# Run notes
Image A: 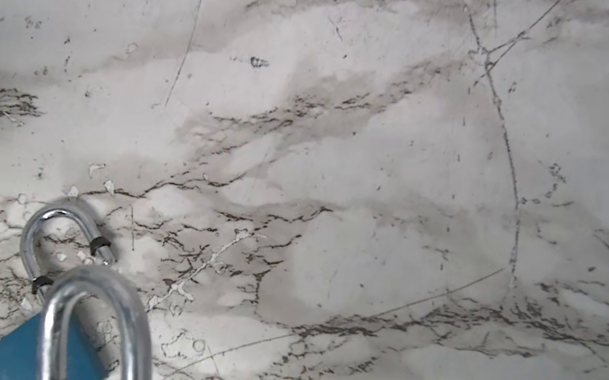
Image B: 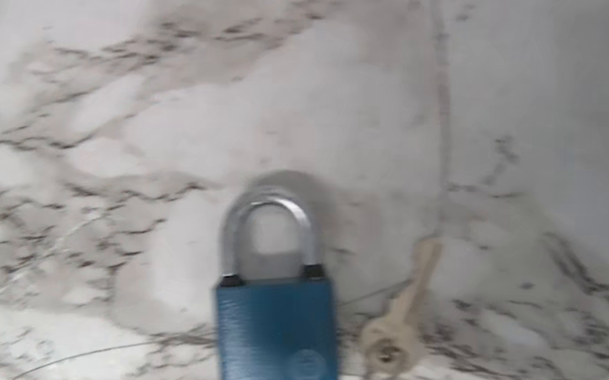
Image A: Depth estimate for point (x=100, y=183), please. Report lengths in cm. 20.7 centimetres
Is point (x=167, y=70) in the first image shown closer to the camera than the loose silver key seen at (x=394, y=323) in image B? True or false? false
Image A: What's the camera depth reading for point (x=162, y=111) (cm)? 21.7 centimetres
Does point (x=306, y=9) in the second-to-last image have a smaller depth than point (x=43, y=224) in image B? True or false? false
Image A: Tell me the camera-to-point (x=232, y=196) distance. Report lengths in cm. 20.8 centimetres
